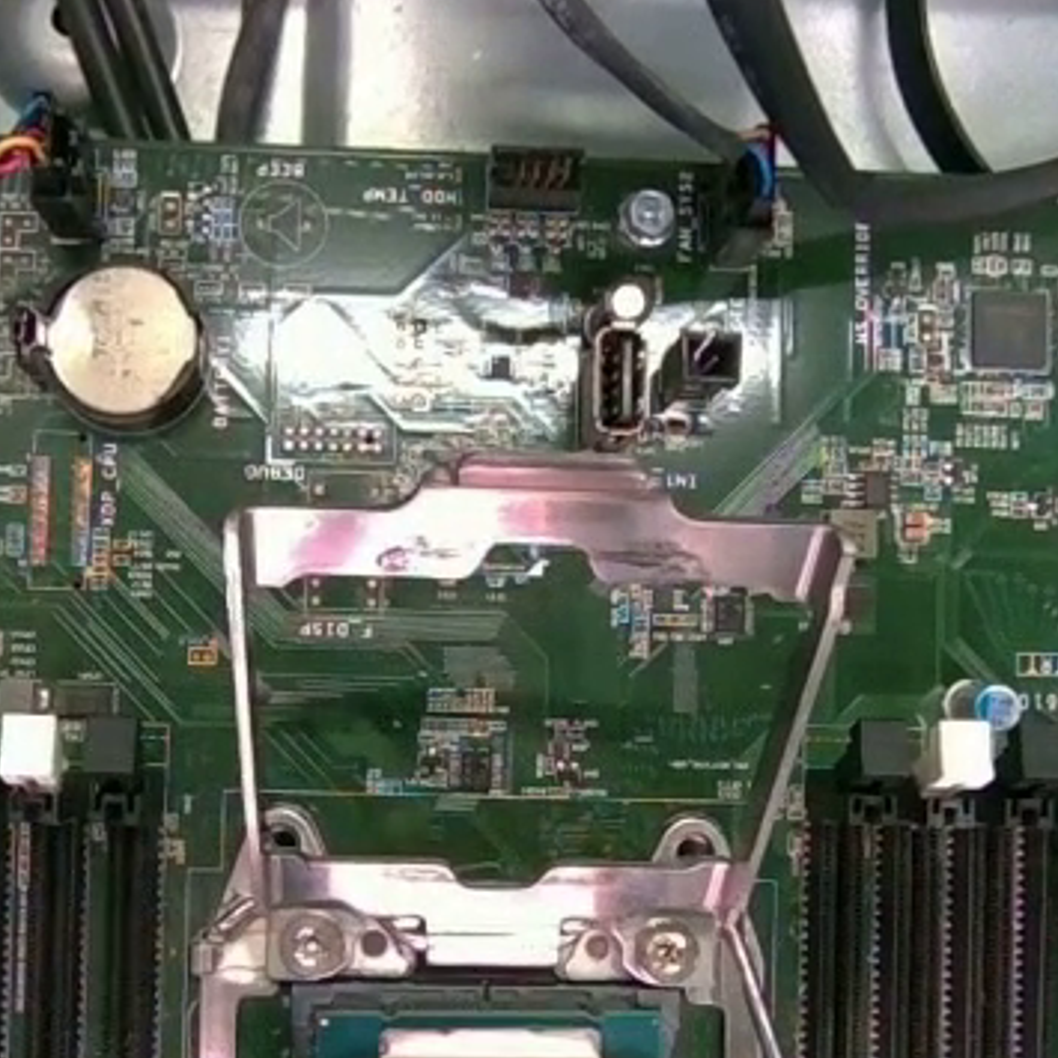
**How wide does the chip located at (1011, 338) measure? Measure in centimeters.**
1.2

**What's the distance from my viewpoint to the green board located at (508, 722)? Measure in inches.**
6.3

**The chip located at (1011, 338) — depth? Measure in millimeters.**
165

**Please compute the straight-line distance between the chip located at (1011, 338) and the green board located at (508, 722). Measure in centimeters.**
8.9

